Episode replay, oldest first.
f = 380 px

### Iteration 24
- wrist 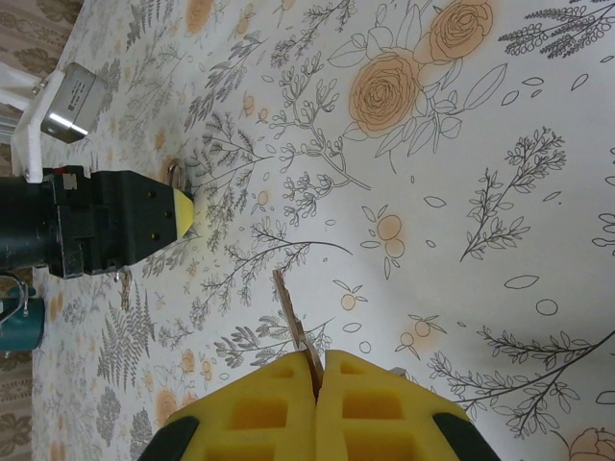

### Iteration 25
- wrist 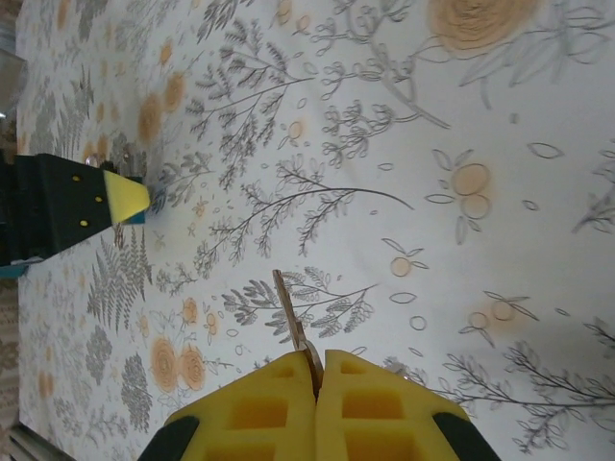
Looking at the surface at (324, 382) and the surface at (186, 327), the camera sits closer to the surface at (324, 382).
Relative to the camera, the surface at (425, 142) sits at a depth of 14.5 centimetres.
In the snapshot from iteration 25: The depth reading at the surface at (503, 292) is 12.5 centimetres.
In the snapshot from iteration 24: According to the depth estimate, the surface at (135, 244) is 23.5 centimetres from the camera.
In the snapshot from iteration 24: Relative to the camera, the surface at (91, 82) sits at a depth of 23.4 centimetres.
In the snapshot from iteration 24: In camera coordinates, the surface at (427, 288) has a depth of 15.8 centimetres.
